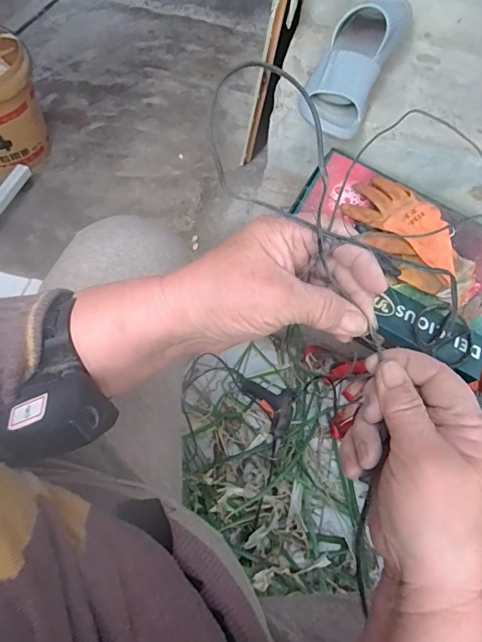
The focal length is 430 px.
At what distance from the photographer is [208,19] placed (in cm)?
144.8

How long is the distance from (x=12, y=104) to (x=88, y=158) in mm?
217

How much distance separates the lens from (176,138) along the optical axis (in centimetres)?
118.9

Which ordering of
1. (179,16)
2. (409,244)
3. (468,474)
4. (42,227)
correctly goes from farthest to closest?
(179,16)
(42,227)
(409,244)
(468,474)

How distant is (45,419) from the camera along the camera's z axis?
227mm

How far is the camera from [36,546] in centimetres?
21.0

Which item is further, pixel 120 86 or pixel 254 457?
pixel 120 86

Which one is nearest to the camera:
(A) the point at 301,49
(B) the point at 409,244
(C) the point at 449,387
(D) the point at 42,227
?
(C) the point at 449,387

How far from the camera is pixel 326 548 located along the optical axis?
2.447 feet

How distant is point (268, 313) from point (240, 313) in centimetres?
1.5

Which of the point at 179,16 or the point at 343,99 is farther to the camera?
the point at 179,16

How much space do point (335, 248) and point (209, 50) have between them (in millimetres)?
1401

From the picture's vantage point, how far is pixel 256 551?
0.718 meters

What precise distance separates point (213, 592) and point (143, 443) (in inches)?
6.43

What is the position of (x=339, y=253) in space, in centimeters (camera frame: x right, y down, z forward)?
(5.7, -4.0, 24.6)

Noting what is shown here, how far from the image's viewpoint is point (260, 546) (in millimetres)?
726

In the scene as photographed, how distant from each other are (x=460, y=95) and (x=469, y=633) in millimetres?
826

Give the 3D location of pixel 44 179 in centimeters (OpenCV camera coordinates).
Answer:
(-48.9, -35.7, 108.9)

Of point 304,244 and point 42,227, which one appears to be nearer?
point 304,244

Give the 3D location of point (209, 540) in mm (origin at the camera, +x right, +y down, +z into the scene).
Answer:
(-23, 164, 339)

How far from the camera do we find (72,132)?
1187mm

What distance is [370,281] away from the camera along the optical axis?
24.1 centimetres

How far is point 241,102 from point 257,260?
1192 mm
